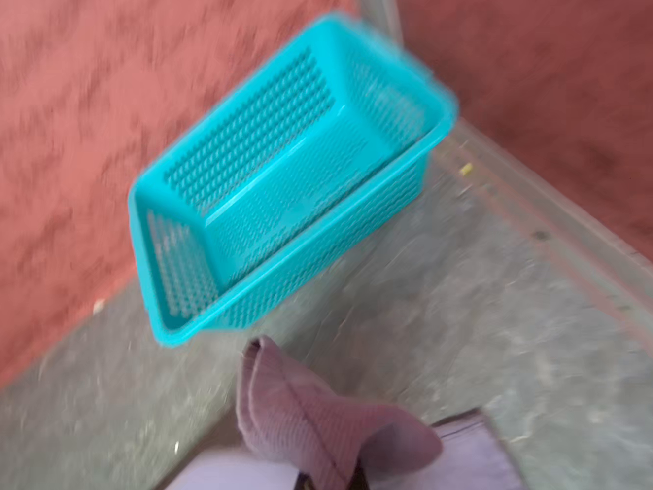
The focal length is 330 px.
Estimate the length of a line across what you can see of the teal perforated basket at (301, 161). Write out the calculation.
Actual span ≈ 36.4 cm
Opposite edges: (143, 296), (419, 63)
Apparent span = √((419 − 143)² + (296 − 63)²) = 361 px
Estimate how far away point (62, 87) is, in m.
0.366
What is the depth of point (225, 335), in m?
0.438
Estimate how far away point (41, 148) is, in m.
0.395
